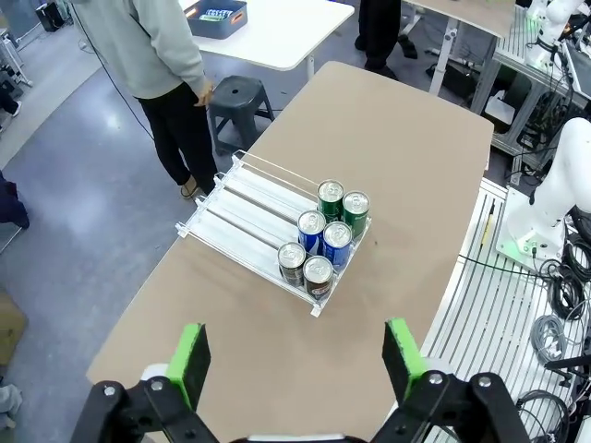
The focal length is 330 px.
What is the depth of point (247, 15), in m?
1.206
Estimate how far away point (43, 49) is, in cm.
327.0
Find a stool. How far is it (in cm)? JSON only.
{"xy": [238, 97], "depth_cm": 166.7}
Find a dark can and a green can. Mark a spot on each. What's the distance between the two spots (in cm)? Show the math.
Dark can: pixel (317, 267), depth ≈ 57.6 cm
Green can: pixel (355, 202), depth ≈ 61.5 cm
Offset in the image plane ≈ 13.8 cm
Depth offset = 61.5 - 57.6 = 3.9 cm
Straight-line distance = sqrt(offset in the image plane^2 + depth offset^2) = sqrt(13.8^2 + 3.9^2) = 14.3 cm
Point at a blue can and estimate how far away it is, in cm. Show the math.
Position in the image: (310, 221)
Edge pixels: (299, 233), (322, 233)
Apparent size = 322 - 299 = 23 px
True size ≈ 4.1 cm
Depth = focal length * true size / apparent size = 330 * 4.1 / 23 = 58.8 cm
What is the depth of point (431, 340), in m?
0.745
